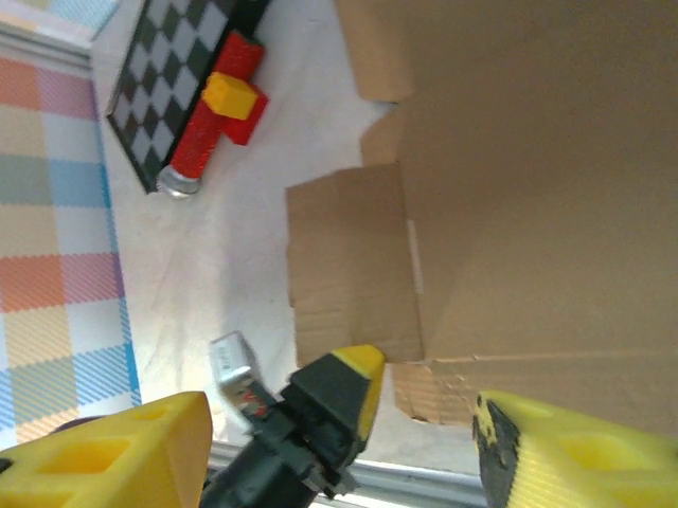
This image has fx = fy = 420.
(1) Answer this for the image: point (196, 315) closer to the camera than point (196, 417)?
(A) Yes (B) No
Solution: B
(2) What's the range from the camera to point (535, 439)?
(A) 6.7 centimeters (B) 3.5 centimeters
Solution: A
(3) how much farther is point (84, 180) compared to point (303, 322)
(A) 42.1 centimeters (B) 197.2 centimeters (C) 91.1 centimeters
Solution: A
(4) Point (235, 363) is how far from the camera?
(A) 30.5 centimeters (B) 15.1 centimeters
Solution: A
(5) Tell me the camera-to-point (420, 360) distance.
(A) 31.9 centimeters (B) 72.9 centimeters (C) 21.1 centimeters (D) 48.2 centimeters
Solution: A
